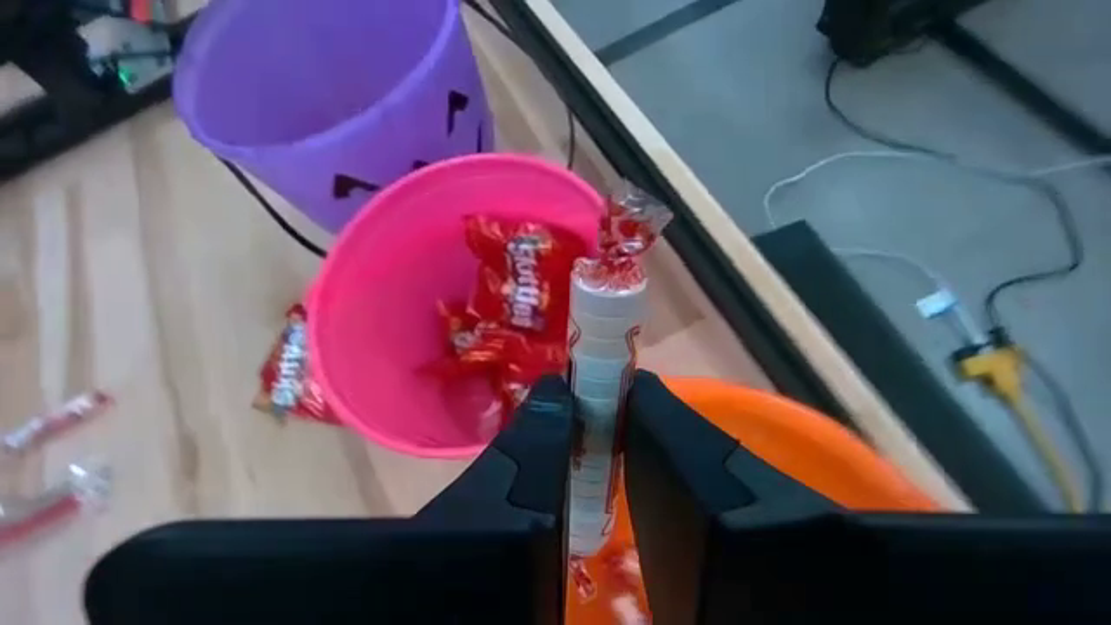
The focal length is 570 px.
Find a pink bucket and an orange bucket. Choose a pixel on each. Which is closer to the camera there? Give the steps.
Pink bucket: at (400, 266), depth ≈ 30.3 cm
Orange bucket: at (801, 441), depth ≈ 18.3 cm
Depths: 18.3 < 30.3
Closer to the camera: orange bucket
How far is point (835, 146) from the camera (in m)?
1.312
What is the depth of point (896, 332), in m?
0.645
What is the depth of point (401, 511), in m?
0.327
